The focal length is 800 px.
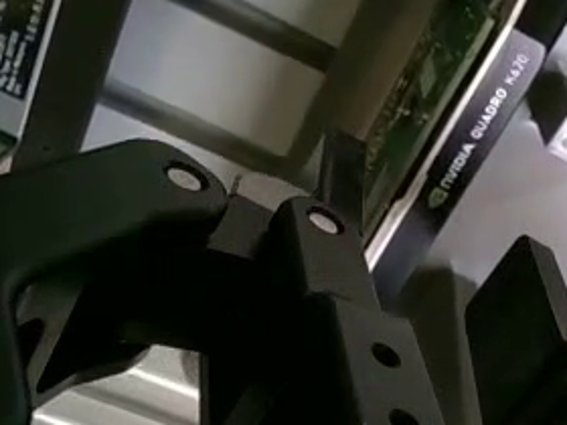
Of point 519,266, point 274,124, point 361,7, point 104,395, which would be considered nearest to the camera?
point 519,266

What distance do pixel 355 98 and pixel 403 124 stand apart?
0.058 metres

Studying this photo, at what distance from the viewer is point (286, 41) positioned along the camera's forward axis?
0.237m

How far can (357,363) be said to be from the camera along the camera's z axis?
83 mm

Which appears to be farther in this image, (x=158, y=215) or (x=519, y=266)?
(x=519, y=266)

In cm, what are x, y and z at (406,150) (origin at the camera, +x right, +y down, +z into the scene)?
(2.6, -1.3, 16.9)

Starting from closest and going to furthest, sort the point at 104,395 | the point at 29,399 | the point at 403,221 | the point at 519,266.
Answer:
1. the point at 29,399
2. the point at 519,266
3. the point at 403,221
4. the point at 104,395

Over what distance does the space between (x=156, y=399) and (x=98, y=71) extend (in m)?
0.138

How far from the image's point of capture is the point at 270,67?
0.241m

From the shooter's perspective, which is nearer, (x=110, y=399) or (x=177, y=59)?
(x=177, y=59)

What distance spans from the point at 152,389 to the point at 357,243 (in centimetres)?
21.4

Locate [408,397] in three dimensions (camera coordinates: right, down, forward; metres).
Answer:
(0.013, 0.019, 0.081)

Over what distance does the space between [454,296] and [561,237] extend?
0.040m

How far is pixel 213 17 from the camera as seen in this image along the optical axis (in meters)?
0.236

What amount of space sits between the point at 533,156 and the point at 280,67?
0.263ft

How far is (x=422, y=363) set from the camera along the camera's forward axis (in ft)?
0.291

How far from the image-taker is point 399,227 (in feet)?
0.557

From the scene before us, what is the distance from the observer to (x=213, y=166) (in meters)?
0.259

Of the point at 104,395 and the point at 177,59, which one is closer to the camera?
the point at 177,59

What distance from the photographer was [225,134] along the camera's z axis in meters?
0.254

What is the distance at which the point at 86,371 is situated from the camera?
103mm

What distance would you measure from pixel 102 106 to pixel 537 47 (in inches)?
5.75

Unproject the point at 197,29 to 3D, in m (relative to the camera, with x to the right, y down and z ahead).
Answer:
(-0.024, -0.052, 0.239)
